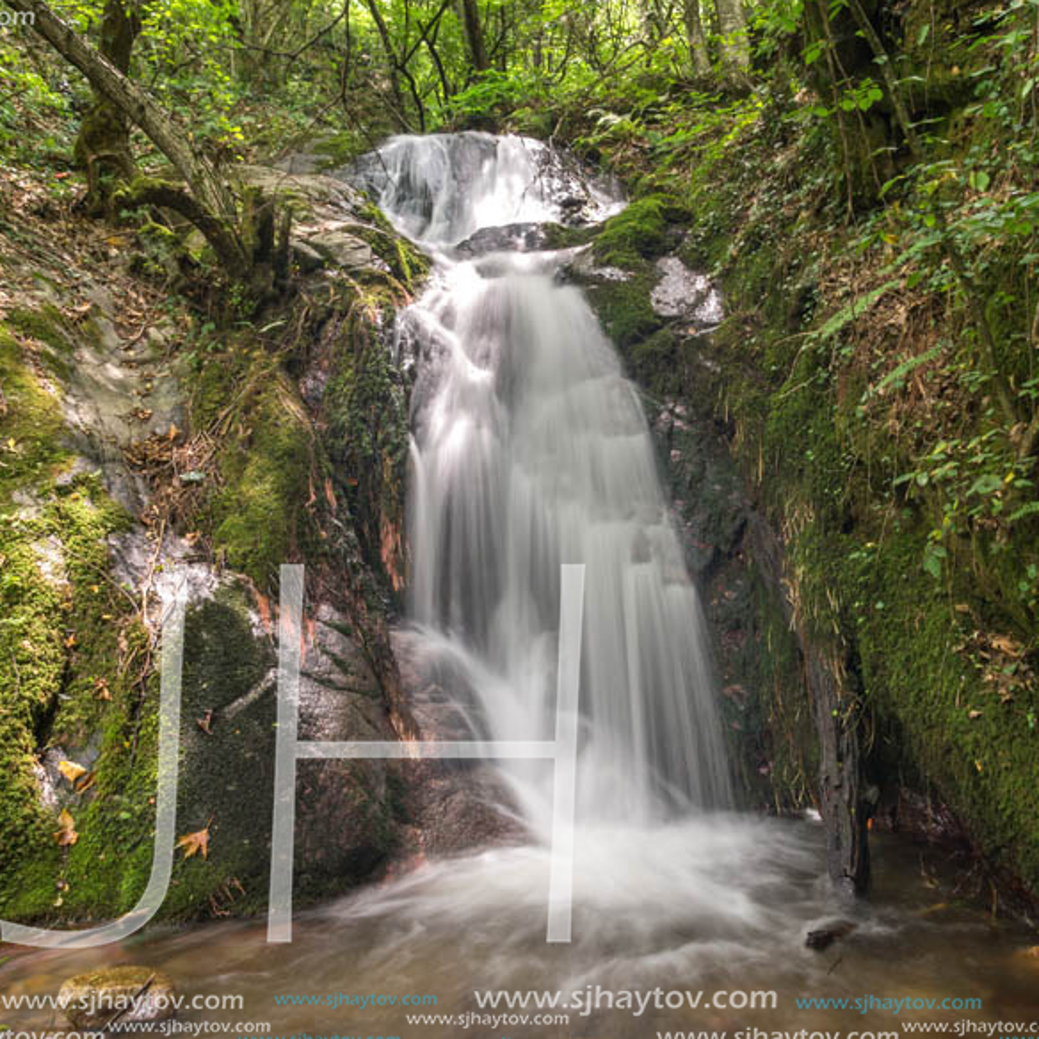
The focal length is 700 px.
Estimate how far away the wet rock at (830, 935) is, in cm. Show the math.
Endpoints: (805, 947), (851, 920)
Actual size ≈ 27.0 cm
Size in the image = √((851 − 805)² + (947 − 920)²) = 53 px
Distance = focal length × actual size ÷ size in the image = 700 × 27.0 ÷ 53 = 356.6 cm
